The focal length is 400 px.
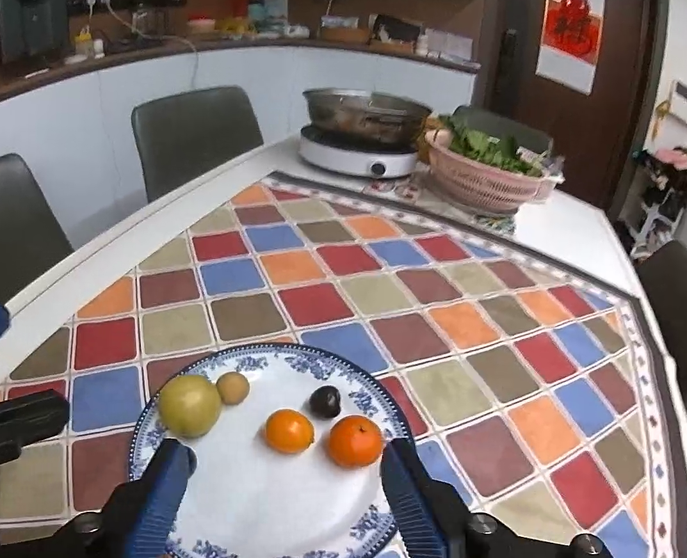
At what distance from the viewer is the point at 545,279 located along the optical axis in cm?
55.8

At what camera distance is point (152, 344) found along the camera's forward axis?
1.151 feet

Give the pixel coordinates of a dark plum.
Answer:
(325, 402)

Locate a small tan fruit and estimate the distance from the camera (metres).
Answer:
(232, 387), 0.298 metres

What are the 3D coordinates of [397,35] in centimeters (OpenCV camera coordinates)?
(31.6, -125.0, 173.4)

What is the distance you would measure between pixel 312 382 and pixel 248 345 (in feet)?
0.227

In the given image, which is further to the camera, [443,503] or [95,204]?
[95,204]

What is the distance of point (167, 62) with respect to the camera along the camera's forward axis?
1.065 metres

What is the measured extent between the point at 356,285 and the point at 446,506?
0.390 meters

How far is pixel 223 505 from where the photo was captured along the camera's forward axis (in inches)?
9.14

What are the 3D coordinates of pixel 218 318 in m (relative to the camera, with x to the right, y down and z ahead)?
(-0.129, 0.040, 0.392)

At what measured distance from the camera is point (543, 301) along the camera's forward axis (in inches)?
20.04

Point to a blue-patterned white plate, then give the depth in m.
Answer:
[279,514], 0.235 m

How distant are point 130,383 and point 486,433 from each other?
325 millimetres

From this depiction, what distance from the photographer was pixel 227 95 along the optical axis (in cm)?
92.1

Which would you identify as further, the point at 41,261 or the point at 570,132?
the point at 570,132

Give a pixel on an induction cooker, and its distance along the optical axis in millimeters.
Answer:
[348, 157], 718 millimeters

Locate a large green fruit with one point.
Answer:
(189, 406)

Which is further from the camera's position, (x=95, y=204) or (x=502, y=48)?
(x=502, y=48)

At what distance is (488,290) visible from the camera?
1.651 feet

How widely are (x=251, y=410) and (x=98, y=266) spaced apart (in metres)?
0.312

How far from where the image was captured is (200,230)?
1.769 feet
